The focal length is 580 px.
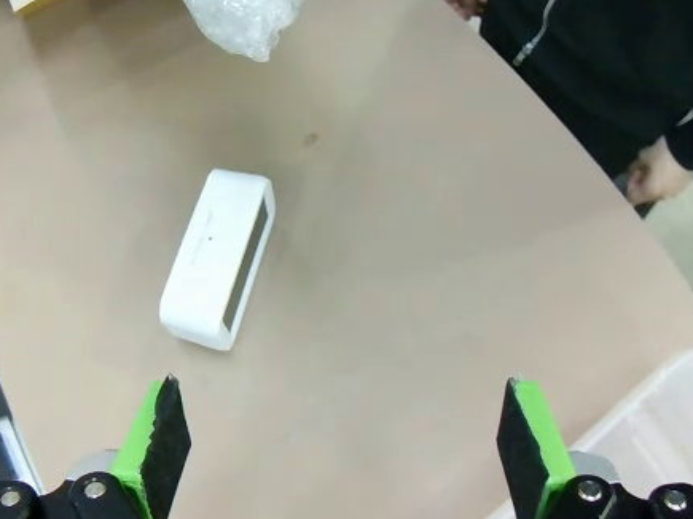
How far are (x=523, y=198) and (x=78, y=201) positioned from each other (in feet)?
1.391

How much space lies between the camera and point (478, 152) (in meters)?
0.552

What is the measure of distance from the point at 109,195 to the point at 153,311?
0.415ft

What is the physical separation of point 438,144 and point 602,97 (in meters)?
0.225

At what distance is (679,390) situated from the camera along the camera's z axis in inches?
16.24

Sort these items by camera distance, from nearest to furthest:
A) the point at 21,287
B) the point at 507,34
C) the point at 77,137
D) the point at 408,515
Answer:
the point at 408,515, the point at 21,287, the point at 77,137, the point at 507,34

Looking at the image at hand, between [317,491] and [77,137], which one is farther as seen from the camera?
[77,137]

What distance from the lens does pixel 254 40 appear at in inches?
9.15

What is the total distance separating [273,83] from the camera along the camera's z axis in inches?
22.41

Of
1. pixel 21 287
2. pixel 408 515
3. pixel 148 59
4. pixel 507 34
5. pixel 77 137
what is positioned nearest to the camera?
pixel 408 515

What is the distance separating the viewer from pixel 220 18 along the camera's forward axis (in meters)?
0.224

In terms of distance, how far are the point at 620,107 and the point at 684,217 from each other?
1.300 meters

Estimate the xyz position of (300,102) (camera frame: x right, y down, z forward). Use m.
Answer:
(-0.045, -0.156, 0.562)

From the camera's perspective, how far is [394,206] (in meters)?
0.523

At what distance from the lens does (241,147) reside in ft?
1.763

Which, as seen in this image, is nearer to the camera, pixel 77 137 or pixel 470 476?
pixel 470 476

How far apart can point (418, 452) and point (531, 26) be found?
49.9cm

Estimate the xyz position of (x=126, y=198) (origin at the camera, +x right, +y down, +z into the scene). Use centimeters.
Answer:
(-20.4, -5.6, 51.0)

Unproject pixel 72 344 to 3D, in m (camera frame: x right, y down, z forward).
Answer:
(-0.233, 0.075, 0.454)

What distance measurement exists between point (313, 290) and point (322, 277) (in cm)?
1.4

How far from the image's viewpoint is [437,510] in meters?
0.425

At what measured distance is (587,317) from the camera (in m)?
0.494

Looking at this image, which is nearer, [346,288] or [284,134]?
[346,288]
